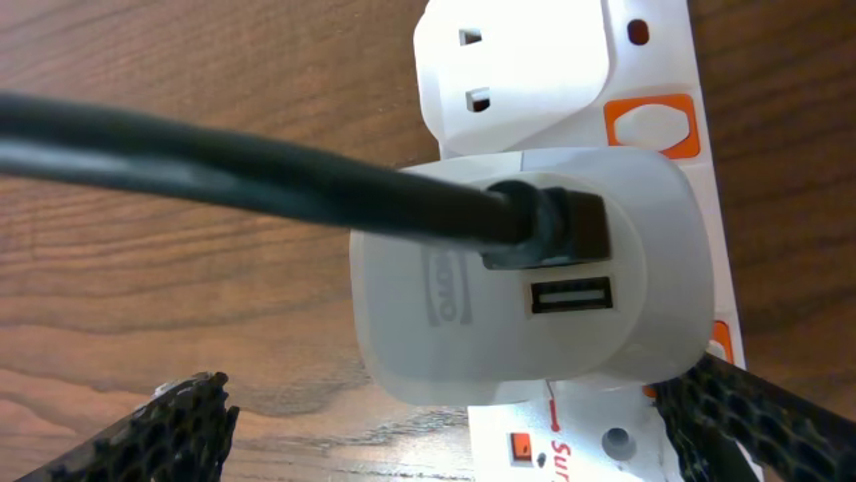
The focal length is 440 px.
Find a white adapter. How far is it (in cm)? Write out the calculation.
Location: (474, 332)
Opposite edges: (354, 293), (709, 256)
Size in the image = sqrt((709 - 354)^2 + (293 - 256)^2) = 357 px
Real size ≈ 6.6 cm
Distance = focal length * real size / size in the image = 440 * 6.6 / 357 = 8.1 cm
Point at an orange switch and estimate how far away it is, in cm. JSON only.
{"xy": [522, 443], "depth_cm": 10.9}
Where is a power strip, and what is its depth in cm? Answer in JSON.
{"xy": [575, 435], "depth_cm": 10.4}
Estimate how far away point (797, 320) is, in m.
0.11
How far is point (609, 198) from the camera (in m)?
0.07
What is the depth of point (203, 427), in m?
0.08
